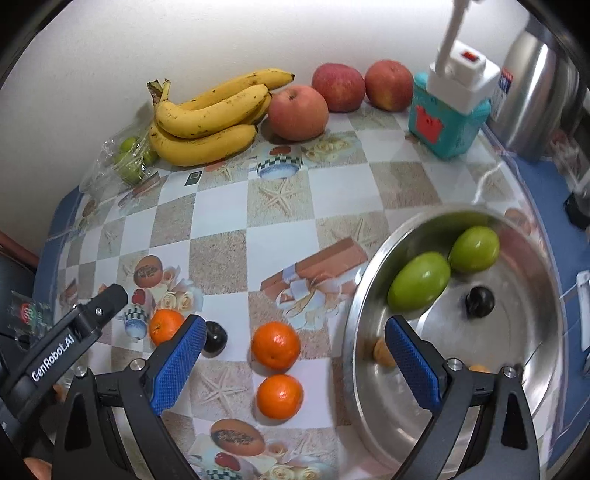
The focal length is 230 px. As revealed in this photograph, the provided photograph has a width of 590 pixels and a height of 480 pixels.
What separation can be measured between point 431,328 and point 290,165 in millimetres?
212

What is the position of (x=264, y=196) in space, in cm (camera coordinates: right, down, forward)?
(-3.0, -5.9, 22.5)

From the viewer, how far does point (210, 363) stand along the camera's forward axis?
17.6cm

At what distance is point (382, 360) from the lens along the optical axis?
13.9 cm

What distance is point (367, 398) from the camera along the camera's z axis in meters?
0.127

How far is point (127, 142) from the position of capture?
30.3 centimetres

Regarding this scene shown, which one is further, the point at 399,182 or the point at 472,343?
the point at 399,182

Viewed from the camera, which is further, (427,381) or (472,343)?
(472,343)

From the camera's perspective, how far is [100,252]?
0.835ft

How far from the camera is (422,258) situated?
0.488 feet

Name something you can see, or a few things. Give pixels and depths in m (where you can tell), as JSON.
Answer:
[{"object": "dark fruit", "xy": [215, 340], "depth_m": 0.165}, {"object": "steel kettle", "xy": [542, 96]}, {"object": "steel bowl", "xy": [360, 377], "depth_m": 0.131}]

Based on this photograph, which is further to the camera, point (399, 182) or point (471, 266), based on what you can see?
point (399, 182)

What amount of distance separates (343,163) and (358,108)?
0.405ft

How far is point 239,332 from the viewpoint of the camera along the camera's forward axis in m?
0.183

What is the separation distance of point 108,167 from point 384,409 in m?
0.577

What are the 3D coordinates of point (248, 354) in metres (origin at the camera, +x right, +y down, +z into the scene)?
(-0.038, 0.084, 0.174)

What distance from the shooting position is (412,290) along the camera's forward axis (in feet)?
0.470

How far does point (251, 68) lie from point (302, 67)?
7.8 cm
